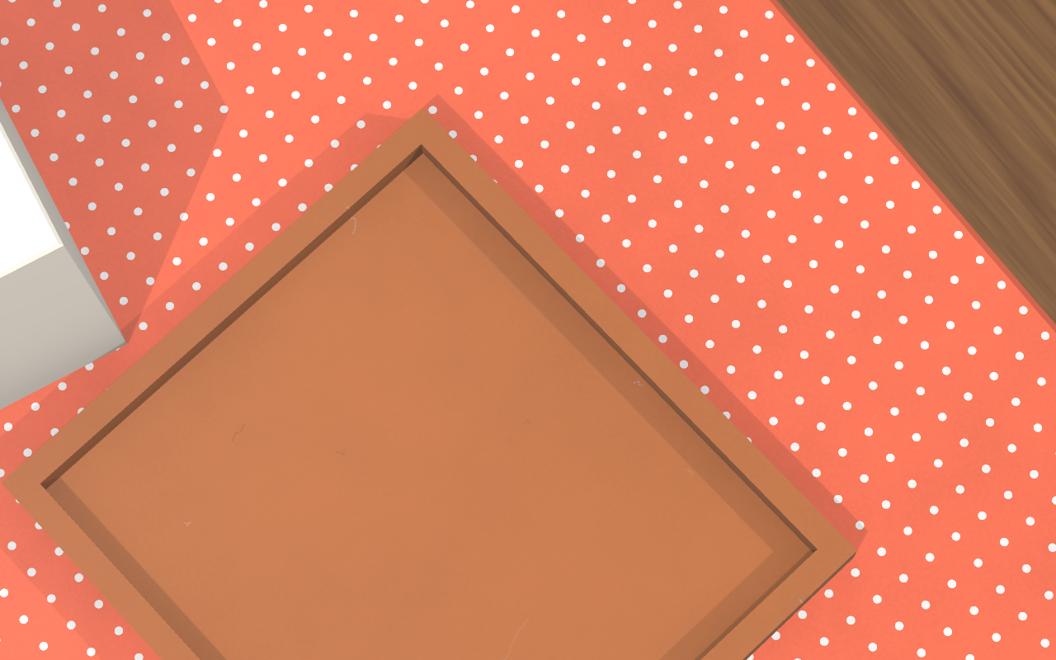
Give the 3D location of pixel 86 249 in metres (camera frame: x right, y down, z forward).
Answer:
(-0.108, -0.020, 0.702)

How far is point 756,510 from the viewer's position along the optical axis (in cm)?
67.9

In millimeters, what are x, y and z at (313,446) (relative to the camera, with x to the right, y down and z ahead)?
(-51, 28, 685)

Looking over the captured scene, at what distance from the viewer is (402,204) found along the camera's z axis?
27.55 inches

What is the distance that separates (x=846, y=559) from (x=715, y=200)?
9.6 centimetres

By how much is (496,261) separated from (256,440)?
0.072 m

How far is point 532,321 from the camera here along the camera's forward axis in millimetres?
692

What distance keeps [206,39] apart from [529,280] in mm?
102

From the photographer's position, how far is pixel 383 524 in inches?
26.79

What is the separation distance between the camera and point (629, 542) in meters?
0.678

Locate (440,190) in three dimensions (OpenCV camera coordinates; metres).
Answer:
(-0.021, -0.034, 0.701)

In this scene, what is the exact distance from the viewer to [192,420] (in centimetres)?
68.8

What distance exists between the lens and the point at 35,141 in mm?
709

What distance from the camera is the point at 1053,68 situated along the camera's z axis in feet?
4.454

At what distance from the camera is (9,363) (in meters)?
0.664

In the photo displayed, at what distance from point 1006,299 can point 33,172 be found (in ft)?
0.765

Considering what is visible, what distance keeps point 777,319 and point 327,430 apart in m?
0.111

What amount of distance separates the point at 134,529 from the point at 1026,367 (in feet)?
0.710
